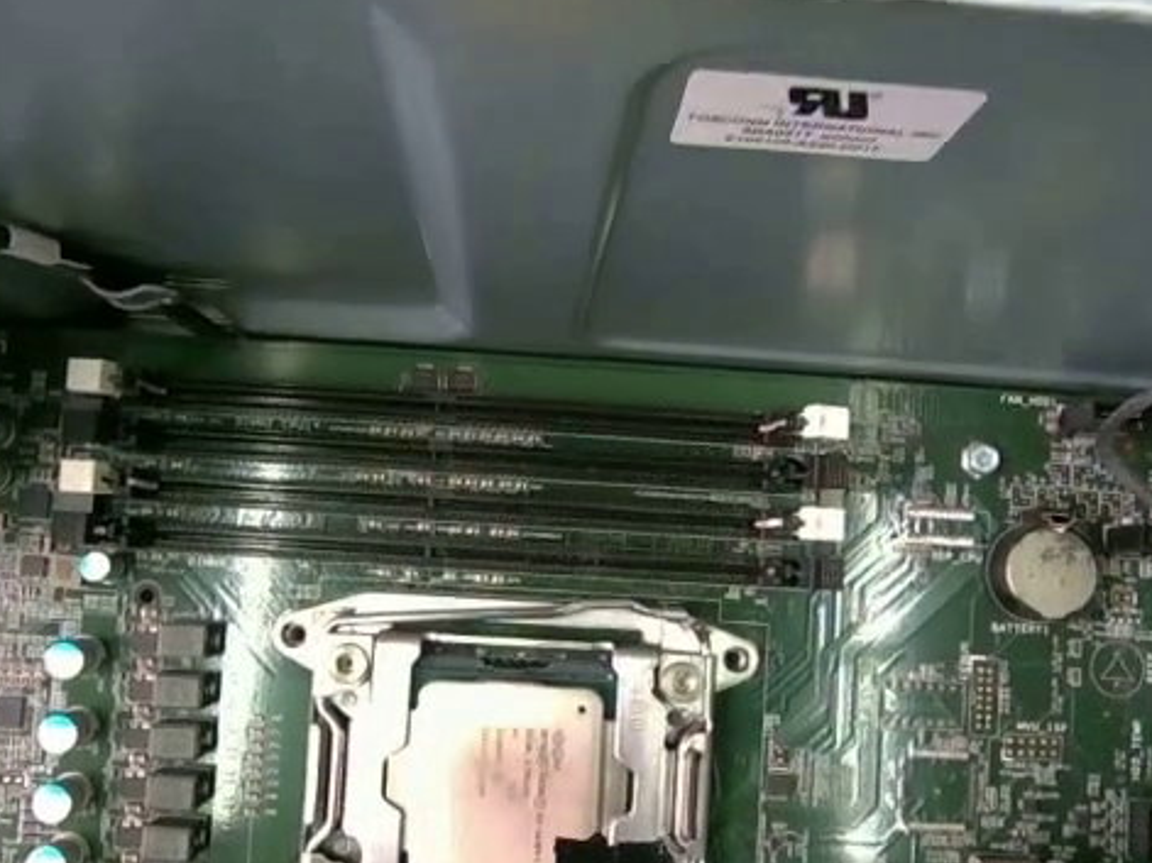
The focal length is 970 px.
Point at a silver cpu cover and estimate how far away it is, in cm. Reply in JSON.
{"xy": [446, 776], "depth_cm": 19.7}
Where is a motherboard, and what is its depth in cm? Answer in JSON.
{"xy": [218, 671], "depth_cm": 20.3}
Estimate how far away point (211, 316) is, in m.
0.21
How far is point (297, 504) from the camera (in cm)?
20.5
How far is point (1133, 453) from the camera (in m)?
0.21
